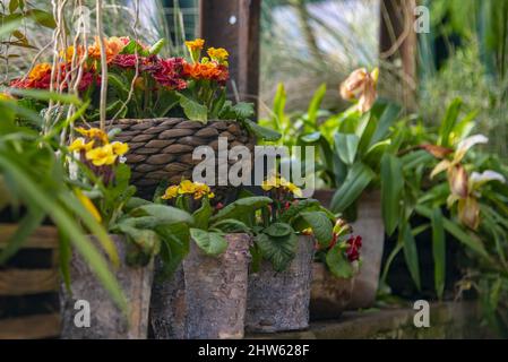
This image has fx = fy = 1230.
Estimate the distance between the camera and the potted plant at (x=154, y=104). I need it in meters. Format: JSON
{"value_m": 1.65}
